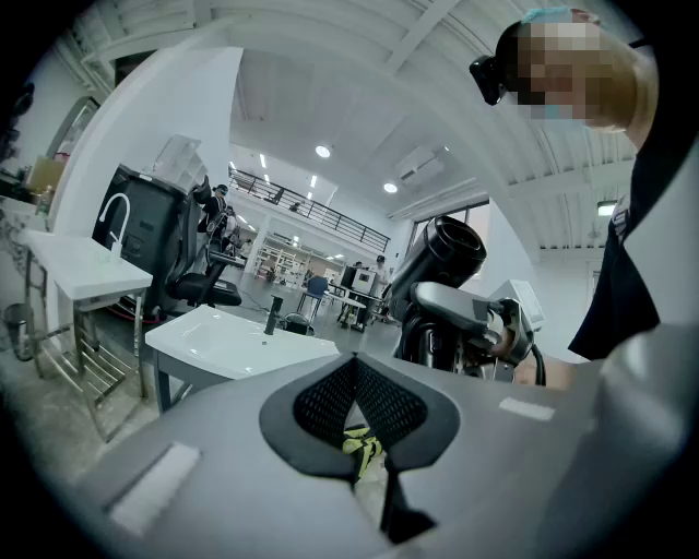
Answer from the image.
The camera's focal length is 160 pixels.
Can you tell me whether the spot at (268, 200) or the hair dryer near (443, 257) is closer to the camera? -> It looks like the hair dryer near (443, 257) is nearer.
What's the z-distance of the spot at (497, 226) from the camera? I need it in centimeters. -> It's roughly 304.0 cm from the lens.
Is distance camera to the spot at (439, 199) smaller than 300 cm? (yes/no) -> No.
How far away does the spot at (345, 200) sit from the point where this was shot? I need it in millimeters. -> Around 6397 mm.
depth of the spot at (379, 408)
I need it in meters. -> It's roughly 0.078 m from the lens.
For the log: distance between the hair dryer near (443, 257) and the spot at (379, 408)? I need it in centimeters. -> roughly 13.6 cm
